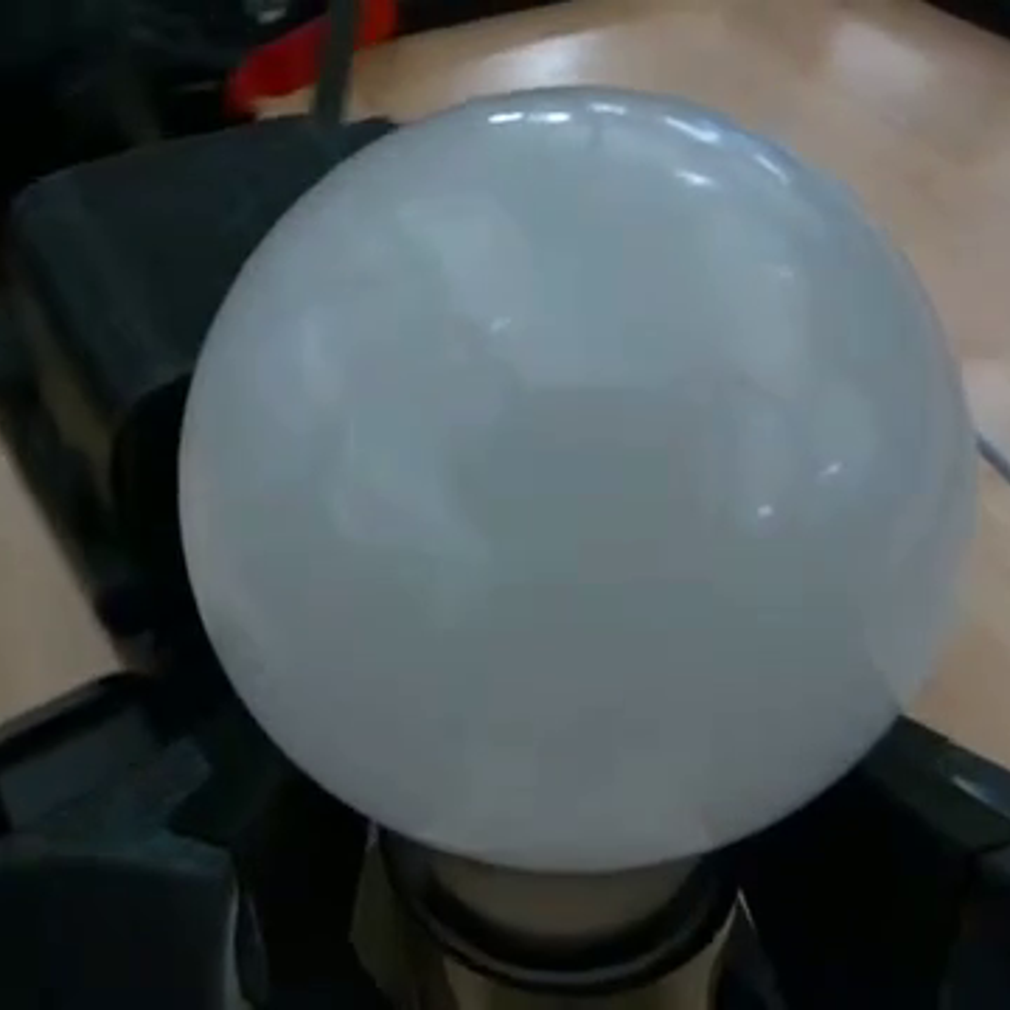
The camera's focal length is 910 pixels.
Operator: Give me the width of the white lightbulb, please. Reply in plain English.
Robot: Roughly 5.6 cm.
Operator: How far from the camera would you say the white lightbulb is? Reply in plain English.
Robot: Somewhere near 5.7 cm.
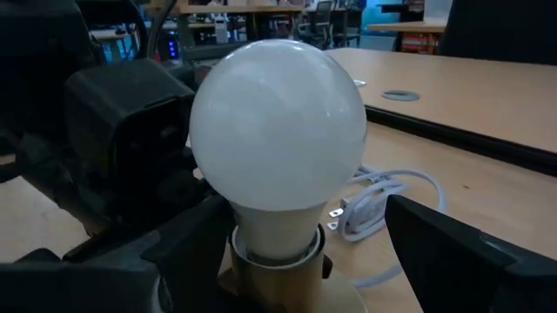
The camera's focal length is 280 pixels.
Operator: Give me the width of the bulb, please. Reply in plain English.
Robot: Roughly 5.1 cm.
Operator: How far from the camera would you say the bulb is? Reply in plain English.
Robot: Somewhere near 7.5 cm.
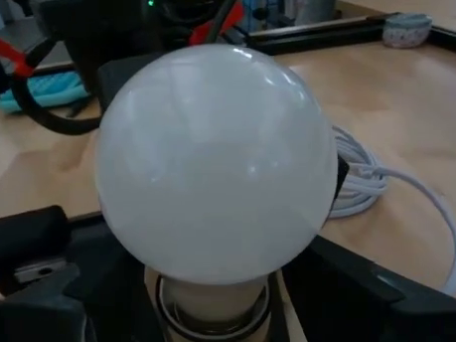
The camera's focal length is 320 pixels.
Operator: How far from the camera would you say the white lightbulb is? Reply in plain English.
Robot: Somewhere near 6.2 cm.
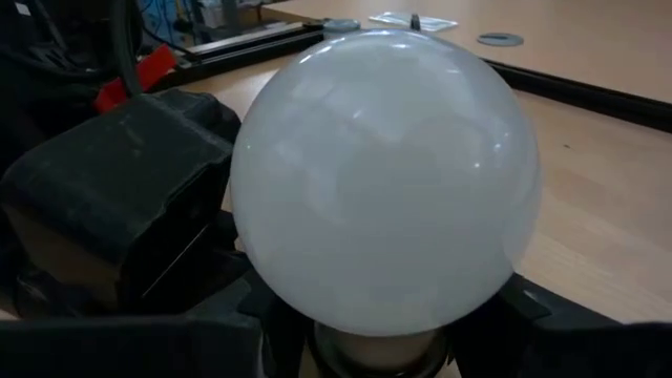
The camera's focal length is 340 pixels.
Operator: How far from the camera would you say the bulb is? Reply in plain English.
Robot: Somewhere near 5.5 cm.
